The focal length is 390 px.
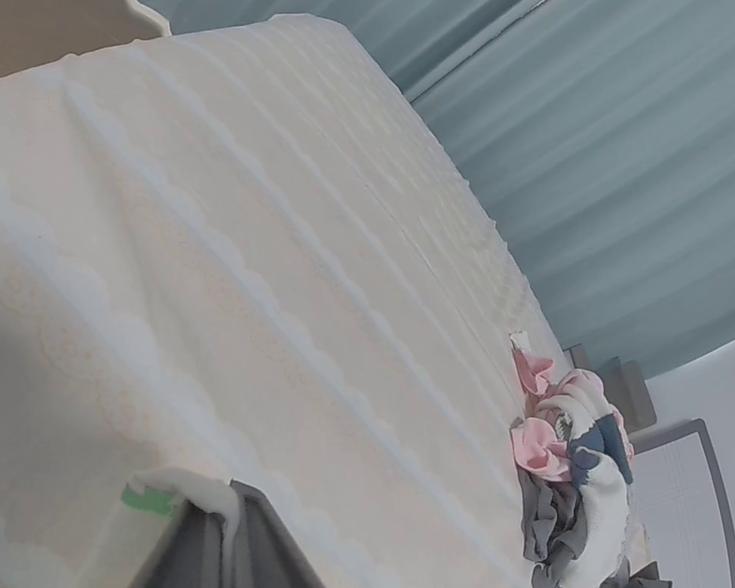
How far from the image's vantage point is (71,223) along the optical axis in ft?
0.384

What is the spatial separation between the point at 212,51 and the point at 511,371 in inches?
20.91

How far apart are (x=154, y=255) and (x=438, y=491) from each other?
23.6 centimetres

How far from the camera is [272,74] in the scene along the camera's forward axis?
1.150 ft

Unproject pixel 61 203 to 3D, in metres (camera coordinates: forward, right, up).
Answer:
(0.116, -0.115, 0.036)

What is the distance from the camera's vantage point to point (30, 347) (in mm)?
89

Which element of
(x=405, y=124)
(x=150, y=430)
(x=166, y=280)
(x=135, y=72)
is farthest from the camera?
(x=405, y=124)

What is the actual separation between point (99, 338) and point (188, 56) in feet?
0.791

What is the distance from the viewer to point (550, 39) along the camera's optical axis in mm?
995

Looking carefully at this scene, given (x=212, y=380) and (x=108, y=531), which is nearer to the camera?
(x=108, y=531)

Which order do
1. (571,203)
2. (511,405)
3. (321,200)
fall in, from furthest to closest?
(571,203), (511,405), (321,200)

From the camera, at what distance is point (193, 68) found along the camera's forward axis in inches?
9.49

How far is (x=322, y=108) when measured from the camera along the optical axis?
40.9cm

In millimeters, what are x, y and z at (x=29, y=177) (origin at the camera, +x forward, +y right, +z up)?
(108, -126, 46)

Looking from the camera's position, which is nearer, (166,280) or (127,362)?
(127,362)

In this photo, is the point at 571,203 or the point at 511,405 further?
the point at 571,203

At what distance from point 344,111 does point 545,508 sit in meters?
0.502

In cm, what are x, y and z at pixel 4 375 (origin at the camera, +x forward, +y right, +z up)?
(7.9, -10.2, -2.6)

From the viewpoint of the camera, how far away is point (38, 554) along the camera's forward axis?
6.8cm

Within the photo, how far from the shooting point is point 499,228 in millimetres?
1404

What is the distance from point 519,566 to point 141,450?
39.6cm

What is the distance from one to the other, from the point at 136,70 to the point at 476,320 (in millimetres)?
446

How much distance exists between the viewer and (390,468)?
0.740 ft
